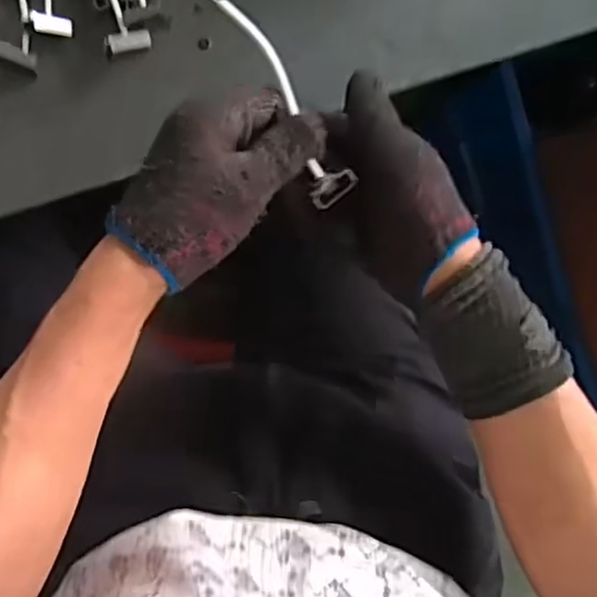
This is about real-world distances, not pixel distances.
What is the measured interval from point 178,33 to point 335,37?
5.78 inches

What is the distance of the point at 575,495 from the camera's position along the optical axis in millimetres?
411

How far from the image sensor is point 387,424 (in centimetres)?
52.8

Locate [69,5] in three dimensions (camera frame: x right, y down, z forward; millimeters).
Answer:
(-187, -238, 537)

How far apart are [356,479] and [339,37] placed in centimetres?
37.7

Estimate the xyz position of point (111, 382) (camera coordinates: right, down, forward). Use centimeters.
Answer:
(-10.8, 4.6, 39.3)

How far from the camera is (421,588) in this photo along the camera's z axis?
415 millimetres

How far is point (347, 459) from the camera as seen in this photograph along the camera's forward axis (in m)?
0.502

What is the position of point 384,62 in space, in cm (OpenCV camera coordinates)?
(7.4, -21.3, 61.5)

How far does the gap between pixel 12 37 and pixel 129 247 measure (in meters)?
0.291

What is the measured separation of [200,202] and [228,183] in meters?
0.018

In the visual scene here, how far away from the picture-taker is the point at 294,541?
415 mm

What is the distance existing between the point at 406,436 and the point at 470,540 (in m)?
0.080

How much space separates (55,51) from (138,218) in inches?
10.37

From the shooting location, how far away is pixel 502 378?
1.395 ft

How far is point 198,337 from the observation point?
0.665 m

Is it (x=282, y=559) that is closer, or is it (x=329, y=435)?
(x=282, y=559)

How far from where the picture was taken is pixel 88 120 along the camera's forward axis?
540mm

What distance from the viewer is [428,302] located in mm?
430
